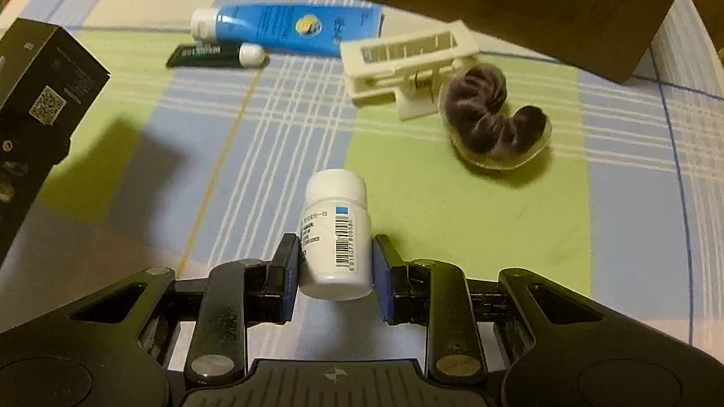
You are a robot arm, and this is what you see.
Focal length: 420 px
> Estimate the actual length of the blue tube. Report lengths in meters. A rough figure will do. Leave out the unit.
0.12
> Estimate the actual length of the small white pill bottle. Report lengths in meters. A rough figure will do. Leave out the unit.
0.05
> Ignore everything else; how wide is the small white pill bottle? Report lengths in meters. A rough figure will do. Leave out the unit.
0.02
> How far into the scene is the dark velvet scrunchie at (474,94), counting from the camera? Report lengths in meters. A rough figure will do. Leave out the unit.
0.21
